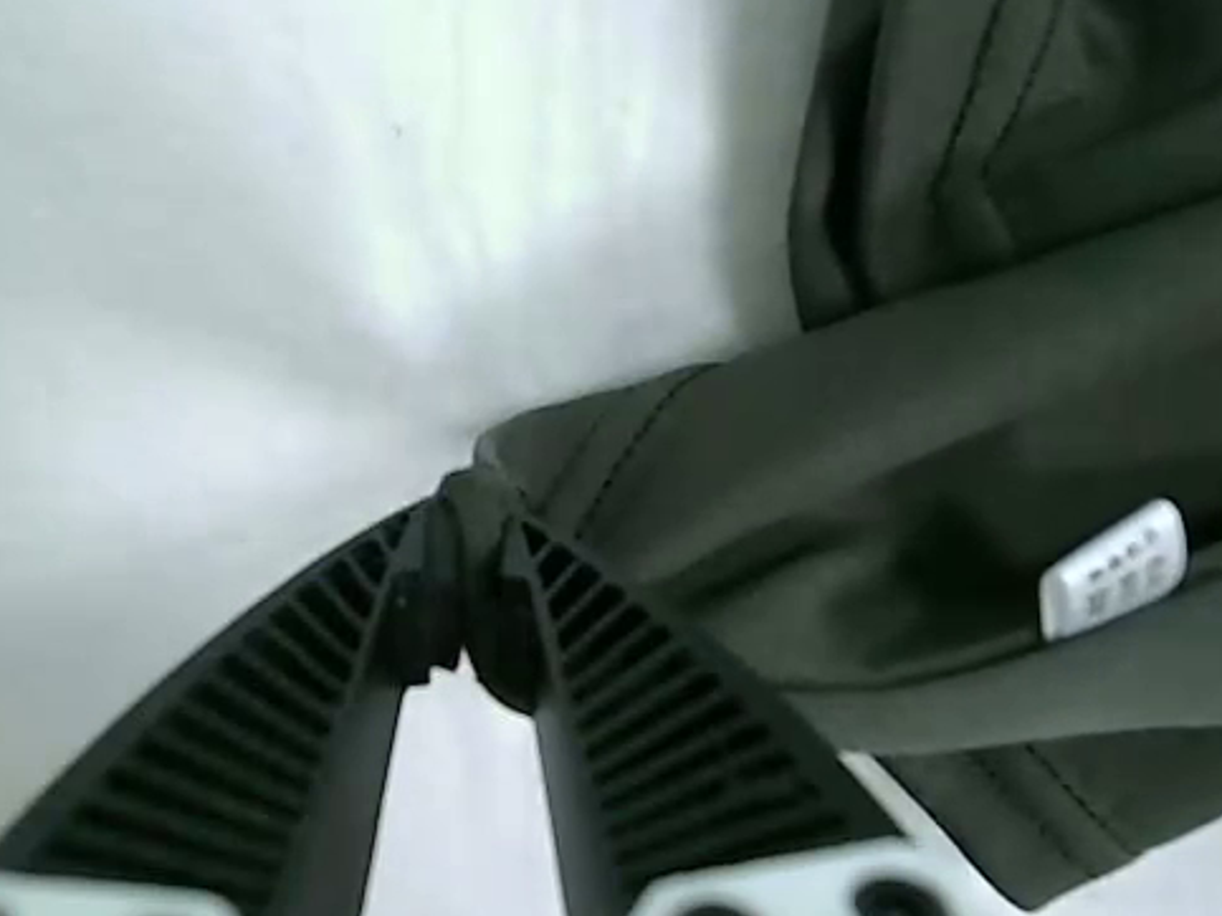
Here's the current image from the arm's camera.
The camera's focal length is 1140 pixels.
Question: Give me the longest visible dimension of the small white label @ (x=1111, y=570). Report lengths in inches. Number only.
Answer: 0.8

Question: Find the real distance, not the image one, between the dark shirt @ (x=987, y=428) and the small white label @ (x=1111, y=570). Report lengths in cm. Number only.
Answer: 2.5

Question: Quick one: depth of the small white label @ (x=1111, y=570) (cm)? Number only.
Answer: 14.3

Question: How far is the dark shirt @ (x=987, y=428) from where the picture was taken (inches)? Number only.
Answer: 5.4

